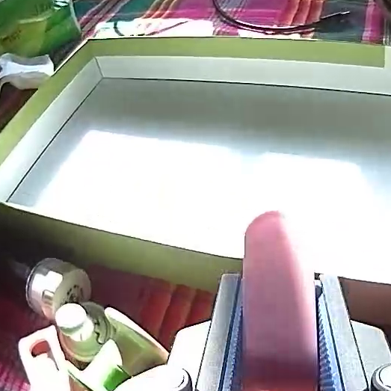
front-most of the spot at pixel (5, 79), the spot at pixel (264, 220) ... The spot at pixel (264, 220)
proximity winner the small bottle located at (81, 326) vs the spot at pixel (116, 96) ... The small bottle located at (81, 326)
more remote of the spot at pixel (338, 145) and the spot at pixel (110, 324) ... The spot at pixel (338, 145)
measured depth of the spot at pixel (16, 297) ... 22.3 cm
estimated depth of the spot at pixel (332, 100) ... 25.7 cm
